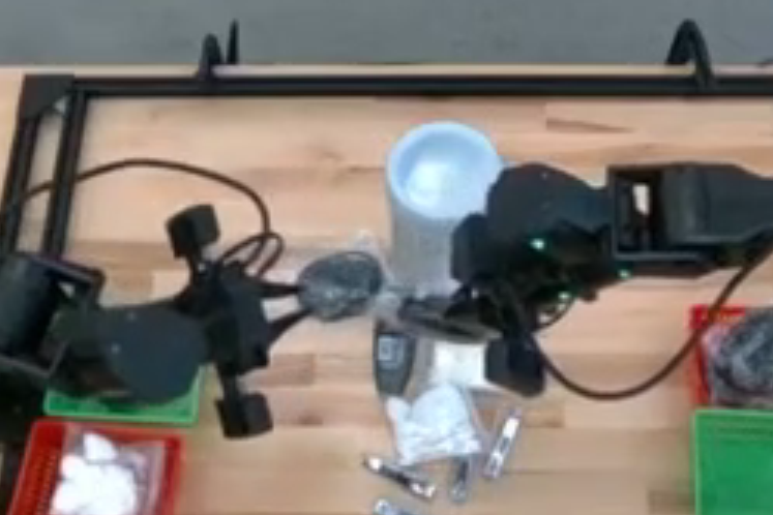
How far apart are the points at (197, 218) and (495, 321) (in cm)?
25.1
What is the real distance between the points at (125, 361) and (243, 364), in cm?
14.0
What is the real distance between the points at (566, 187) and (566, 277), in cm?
11.0
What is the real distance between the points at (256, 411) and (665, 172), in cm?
34.9
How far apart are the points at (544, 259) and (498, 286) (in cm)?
5.0
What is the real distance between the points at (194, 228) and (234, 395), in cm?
13.0
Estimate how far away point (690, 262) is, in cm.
68.2
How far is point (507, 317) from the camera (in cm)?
79.2
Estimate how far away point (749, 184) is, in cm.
68.4
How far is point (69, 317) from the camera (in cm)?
66.2
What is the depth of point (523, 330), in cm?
78.9
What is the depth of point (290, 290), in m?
0.81
